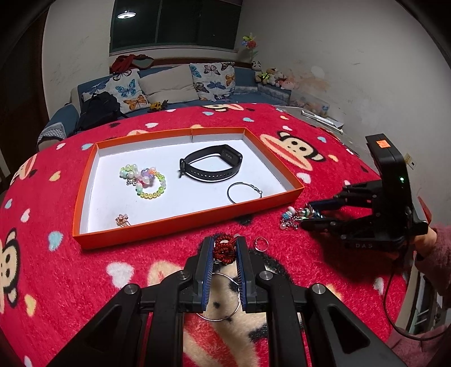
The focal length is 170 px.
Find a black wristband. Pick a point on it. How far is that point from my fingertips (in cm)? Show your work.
Where the fingertips would meet: pixel (225, 241), depth ≈ 13.1 cm
Black wristband: pixel (232, 157), depth ≈ 27.5 cm
Forward = object depth - fingertip depth = 27.5 - 13.1 = 14.4 cm
Right of the fingertips ≈ 1.1 cm
Down from the fingertips ≈ -9.8 cm
Straight-line distance = √(forward² + right² + down²) = √(14.4² + 1.1² + (-9.8)²) = 17.5 cm
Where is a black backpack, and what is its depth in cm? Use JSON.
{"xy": [101, 110], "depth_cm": 94.5}
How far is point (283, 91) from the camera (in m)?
1.79
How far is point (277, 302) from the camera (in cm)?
6.0
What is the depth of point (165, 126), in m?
0.36
